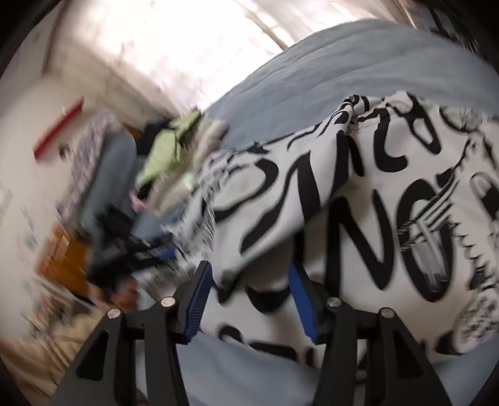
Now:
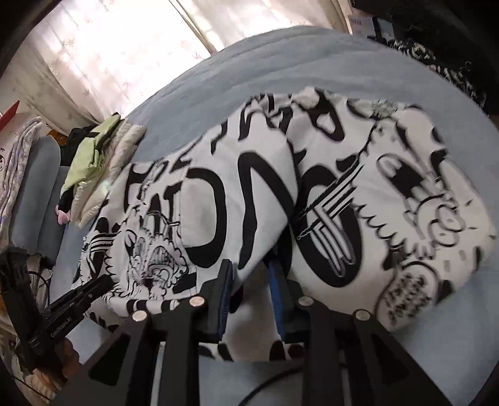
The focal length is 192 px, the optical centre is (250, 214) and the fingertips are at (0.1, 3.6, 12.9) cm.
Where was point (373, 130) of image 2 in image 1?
[467, 145]
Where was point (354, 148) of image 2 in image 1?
[450, 162]
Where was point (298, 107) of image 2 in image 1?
[394, 112]
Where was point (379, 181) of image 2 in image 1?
[471, 200]
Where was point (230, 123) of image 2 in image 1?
[321, 124]
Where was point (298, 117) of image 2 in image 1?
[395, 122]
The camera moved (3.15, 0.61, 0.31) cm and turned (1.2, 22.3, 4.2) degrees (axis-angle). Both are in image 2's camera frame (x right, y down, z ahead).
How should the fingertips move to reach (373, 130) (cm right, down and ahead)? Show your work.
Same point in image 1: (467, 145)
Lens distortion: too large to triangulate
Estimated depth ≈ 15.0 cm
Right of the camera ≈ 12.4 cm
Down from the camera ≈ -8.5 cm
Offset = (right, down, depth) − fingertips = (12.4, -8.5, 15.0) − (0.1, 3.6, 12.9) = (12.3, -12.1, 2.1) cm
Would the fingertips close on that exact spot? no
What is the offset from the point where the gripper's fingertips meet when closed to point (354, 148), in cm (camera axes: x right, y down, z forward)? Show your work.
Same point in image 1: (450, 162)
Lens distortion: too large to triangulate
Estimated depth ≈ 16.1 cm
Right of the camera ≈ 10.3 cm
Down from the camera ≈ -6.5 cm
Offset = (right, down, depth) − fingertips = (10.3, -6.5, 16.1) − (0.1, 3.6, 12.9) = (10.2, -10.1, 3.2) cm
Would the fingertips close on that exact spot? no
